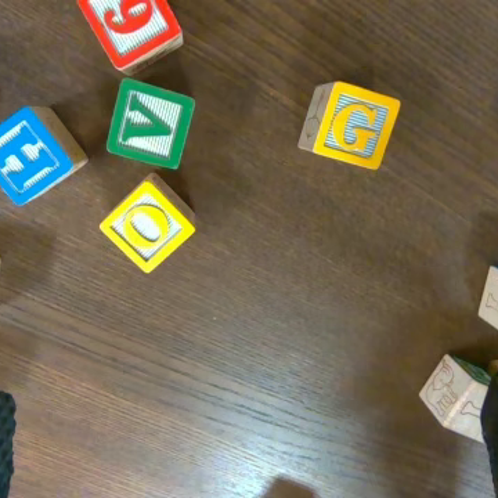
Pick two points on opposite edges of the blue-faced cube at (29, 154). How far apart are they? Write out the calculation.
Actual size ≈ 3.0 cm
Opposite edges: (6, 122), (53, 185)
Size in pixels = √((53 - 6)² + (185 - 122)²) = 79 px
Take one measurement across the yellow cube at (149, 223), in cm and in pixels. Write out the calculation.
Actual size ≈ 2.9 cm
Opposite edges: (126, 199), (174, 249)
Size in pixels = √((174 - 126)² + (249 - 199)²) = 69 px
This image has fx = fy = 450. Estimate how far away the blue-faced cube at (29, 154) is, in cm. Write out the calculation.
Distance = focal length · actual size / size in pixels = 450 · 3.0 / 79 = 17.1 cm
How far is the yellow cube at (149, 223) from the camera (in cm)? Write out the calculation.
Distance = focal length · actual size / size in pixels = 450 · 2.9 / 69 = 18.9 cm
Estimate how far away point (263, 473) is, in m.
0.27
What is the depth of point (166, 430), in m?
0.26
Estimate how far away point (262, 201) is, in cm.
22.6
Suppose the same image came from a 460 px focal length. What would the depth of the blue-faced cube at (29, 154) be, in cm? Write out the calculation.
Distance = focal length · actual size / size in pixels = 460 · 3.0 / 79 = 17.5 cm
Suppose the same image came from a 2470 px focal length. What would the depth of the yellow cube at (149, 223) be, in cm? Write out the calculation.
Distance = focal length · actual size / size in pixels = 2470 · 2.9 / 69 = 103.8 cm
